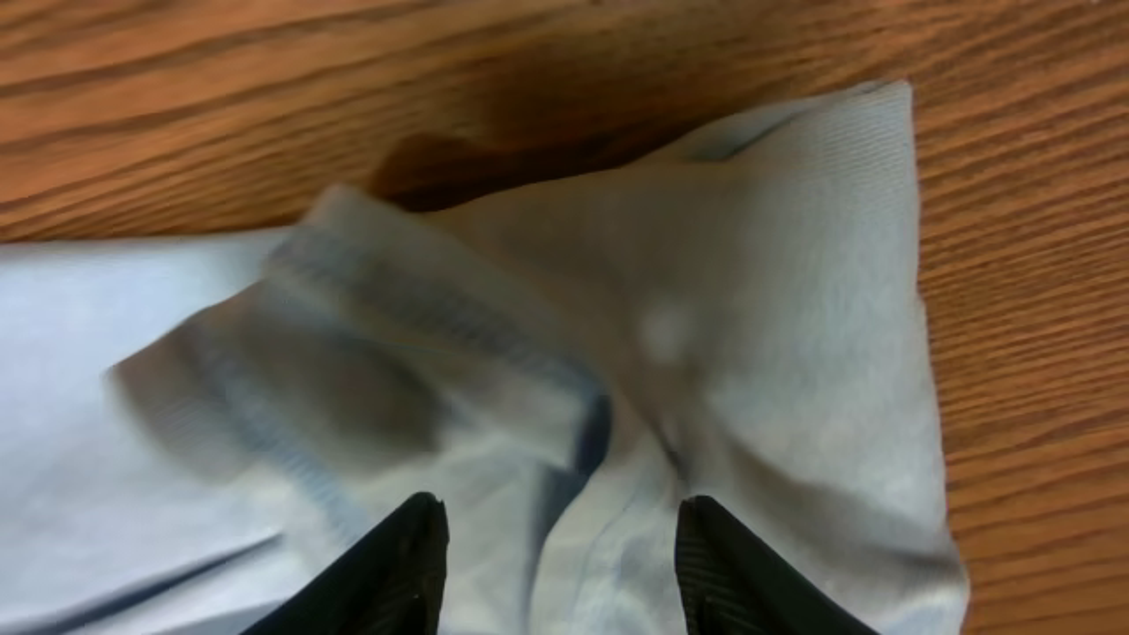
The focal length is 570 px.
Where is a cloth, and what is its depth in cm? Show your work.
Location: (586, 350)
Opposite edges: (162, 445), (926, 357)
Apparent size = sqrt((926 - 162)^2 + (445 - 357)^2) = 769 px
True size ≈ 13.4 cm
Distance from the camera = focal length * true size / apparent size = 570 * 13.4 / 769 = 9.9 cm
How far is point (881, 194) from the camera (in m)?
0.098
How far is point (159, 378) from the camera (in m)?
0.083
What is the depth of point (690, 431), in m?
0.111
